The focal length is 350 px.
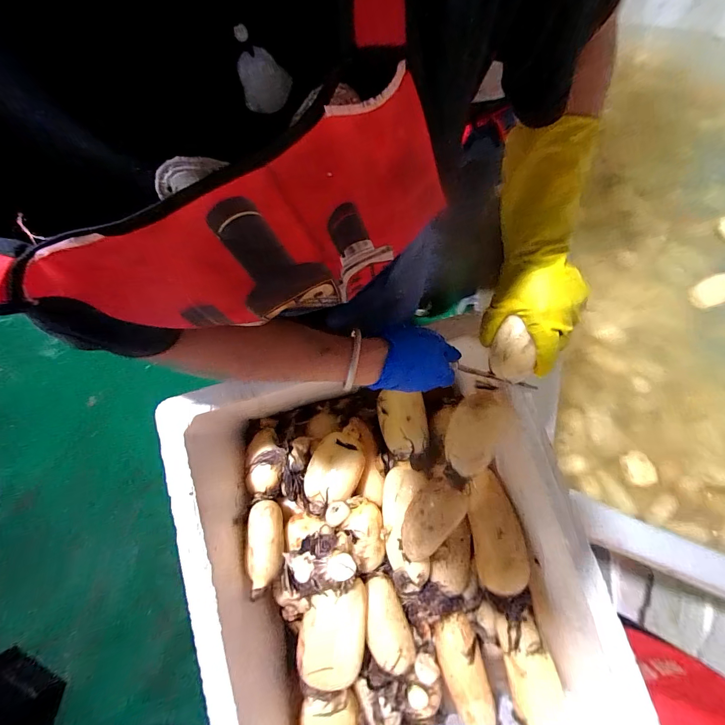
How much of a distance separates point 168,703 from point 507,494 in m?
1.262

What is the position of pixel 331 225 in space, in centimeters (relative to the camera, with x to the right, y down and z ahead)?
(-1.9, -8.3, 21.6)

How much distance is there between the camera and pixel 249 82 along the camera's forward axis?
159mm

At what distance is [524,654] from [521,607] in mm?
51

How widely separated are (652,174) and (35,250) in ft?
4.649

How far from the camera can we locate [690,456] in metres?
0.901

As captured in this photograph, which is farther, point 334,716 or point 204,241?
point 334,716

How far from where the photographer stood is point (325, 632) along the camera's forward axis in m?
0.476

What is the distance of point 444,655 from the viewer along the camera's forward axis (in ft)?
1.658

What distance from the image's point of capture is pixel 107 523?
1.250 meters

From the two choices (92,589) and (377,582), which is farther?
(92,589)

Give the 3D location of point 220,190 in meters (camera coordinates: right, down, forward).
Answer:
(-0.069, -0.083, 0.171)

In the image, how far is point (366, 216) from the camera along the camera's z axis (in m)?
0.224

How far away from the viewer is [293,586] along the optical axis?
0.468m

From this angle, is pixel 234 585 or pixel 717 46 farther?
pixel 717 46

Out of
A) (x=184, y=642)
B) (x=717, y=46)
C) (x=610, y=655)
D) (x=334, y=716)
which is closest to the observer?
(x=610, y=655)

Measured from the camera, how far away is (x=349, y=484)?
21.13 inches

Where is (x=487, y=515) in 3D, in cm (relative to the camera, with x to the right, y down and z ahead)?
(17.4, 21.3, 49.4)

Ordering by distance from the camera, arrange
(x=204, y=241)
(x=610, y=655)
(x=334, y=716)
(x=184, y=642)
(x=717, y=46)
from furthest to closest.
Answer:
(x=184, y=642) → (x=717, y=46) → (x=334, y=716) → (x=610, y=655) → (x=204, y=241)

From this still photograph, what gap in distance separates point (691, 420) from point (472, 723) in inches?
35.84

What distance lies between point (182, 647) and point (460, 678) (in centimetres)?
113.4

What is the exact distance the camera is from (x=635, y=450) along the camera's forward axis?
859mm

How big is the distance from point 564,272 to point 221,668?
21.21 inches
